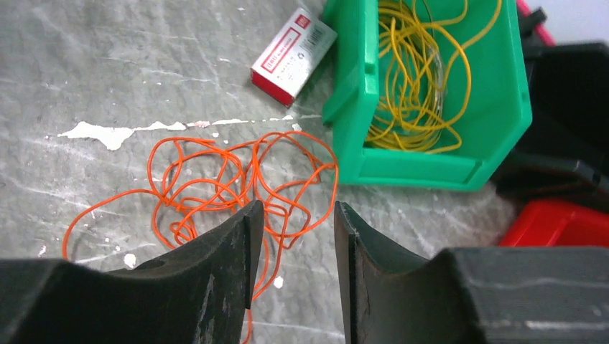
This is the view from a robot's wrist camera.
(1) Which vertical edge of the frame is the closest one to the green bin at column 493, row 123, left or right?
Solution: right
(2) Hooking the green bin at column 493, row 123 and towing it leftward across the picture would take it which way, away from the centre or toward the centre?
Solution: toward the centre
